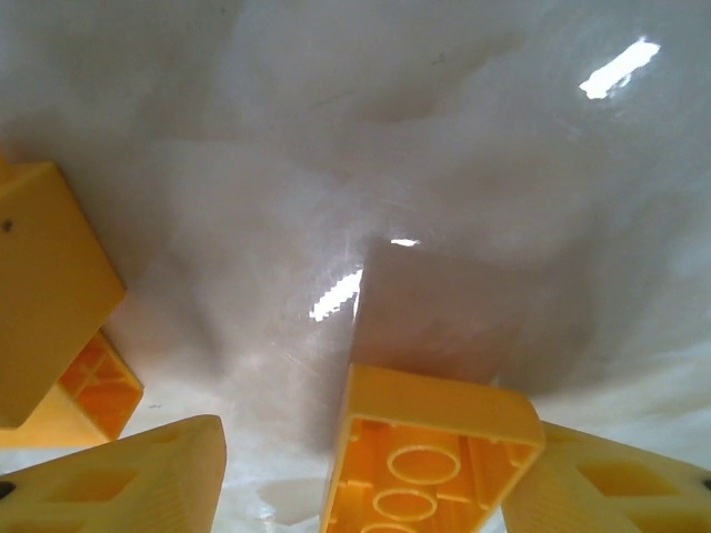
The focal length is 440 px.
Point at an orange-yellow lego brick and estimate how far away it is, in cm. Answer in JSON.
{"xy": [433, 450], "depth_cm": 7.5}
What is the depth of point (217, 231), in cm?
7.7
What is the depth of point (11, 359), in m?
0.065
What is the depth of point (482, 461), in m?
0.082
